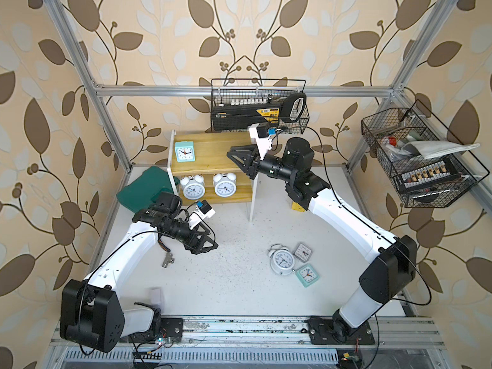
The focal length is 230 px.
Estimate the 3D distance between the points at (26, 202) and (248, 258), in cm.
73.0
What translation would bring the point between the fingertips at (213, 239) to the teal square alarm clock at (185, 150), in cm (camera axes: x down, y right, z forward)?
-29.1, -9.0, -1.3
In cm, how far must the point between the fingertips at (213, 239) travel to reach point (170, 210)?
19.5
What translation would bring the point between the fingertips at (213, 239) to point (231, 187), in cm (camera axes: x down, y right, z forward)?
-17.1, 6.3, 10.2
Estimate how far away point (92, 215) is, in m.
0.96
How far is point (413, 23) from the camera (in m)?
0.77
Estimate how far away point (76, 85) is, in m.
0.87
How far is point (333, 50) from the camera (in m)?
0.83
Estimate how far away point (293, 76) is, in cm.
89.2
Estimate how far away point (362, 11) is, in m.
0.75
